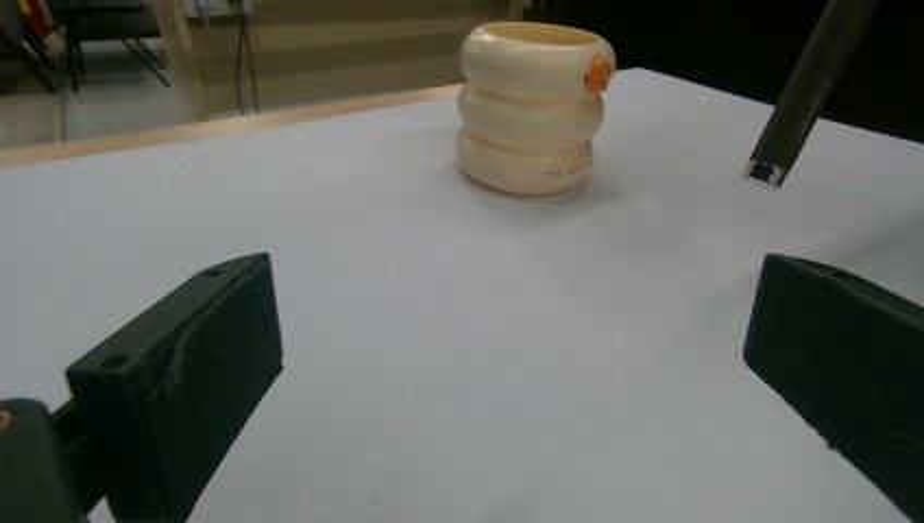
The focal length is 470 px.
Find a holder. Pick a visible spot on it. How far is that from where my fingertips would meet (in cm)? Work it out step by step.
Where the fingertips would meet: at (504, 270), depth ≈ 11.2 cm
Holder: at (535, 110), depth ≈ 29.8 cm
Ahead = object depth - fingertip depth = 29.8 - 11.2 = 18.6 cm
Right of the fingertips ≈ 3.6 cm
Down from the fingertips ≈ -9.7 cm
Total distance = √(ahead² + right² + down²) = √(18.6² + 3.6² + (-9.7)²) = 21.3 cm
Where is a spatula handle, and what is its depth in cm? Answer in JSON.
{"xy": [800, 99], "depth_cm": 21.5}
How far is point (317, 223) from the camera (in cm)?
29.1
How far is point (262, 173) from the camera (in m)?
0.342
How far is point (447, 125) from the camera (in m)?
0.444
